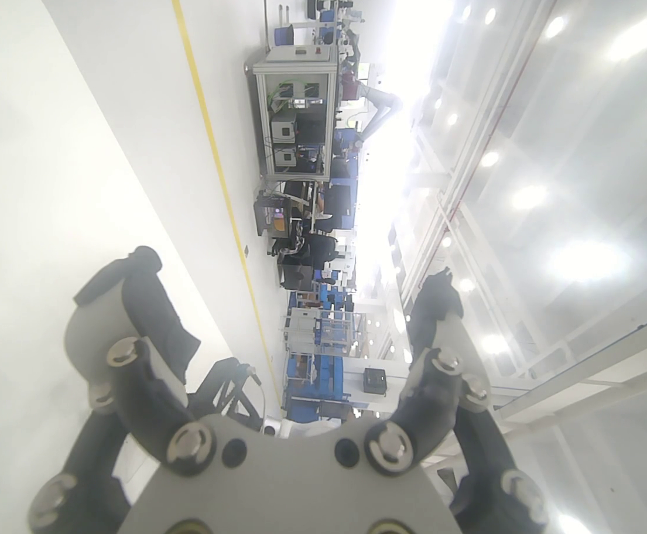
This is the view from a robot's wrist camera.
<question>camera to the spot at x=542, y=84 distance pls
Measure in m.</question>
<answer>6.871</answer>
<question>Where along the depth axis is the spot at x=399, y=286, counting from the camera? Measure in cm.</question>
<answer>996.3</answer>
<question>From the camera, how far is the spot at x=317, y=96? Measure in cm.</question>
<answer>279.2</answer>
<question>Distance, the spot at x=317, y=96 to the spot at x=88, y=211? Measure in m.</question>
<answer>3.088</answer>
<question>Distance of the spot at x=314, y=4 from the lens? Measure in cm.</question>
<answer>668.5</answer>
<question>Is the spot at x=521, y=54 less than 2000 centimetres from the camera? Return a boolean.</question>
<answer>True</answer>
